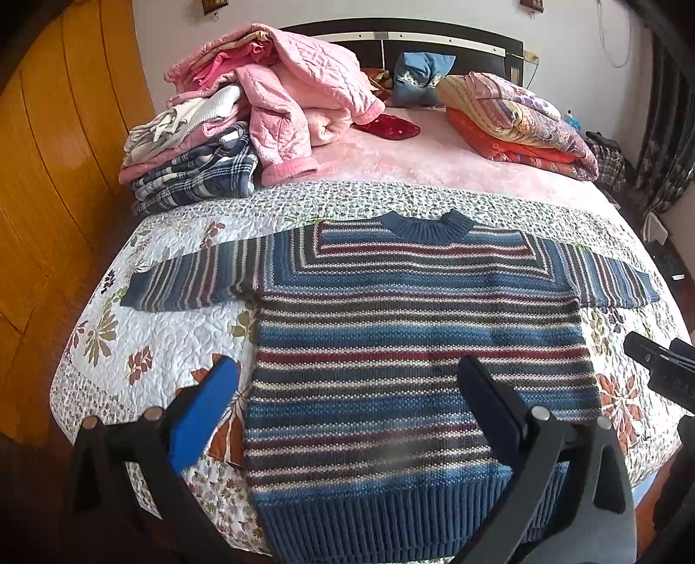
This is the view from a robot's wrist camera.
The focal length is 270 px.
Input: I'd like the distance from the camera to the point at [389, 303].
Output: 379 mm
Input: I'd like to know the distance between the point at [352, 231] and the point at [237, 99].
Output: 559 mm
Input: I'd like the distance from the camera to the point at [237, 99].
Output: 586 mm
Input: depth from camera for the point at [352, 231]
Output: 485 mm
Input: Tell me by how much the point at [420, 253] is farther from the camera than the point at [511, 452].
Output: 384 mm
